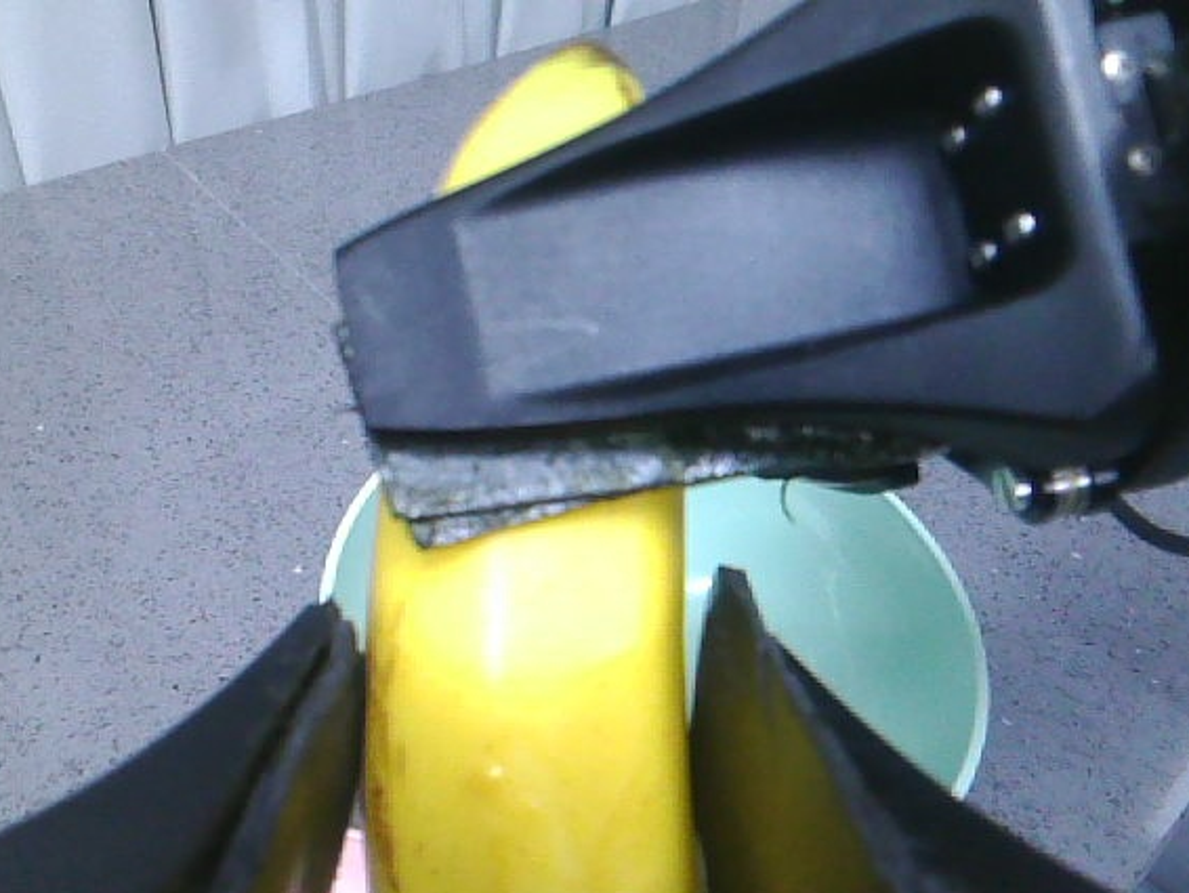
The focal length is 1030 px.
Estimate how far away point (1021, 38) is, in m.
0.096
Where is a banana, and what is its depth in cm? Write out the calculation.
Location: (532, 852)
Opposite edges: (367, 766), (686, 747)
Size in pixels = sqrt((686 - 367)^2 + (766 - 747)^2) = 320 px
Actual size: about 3.4 cm
Distance = focal length * actual size / size in pixels = 1030 * 3.4 / 320 = 10.9 cm
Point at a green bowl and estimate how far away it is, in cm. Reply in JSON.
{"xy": [858, 589], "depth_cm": 35.5}
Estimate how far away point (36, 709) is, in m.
0.371
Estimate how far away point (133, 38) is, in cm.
60.0
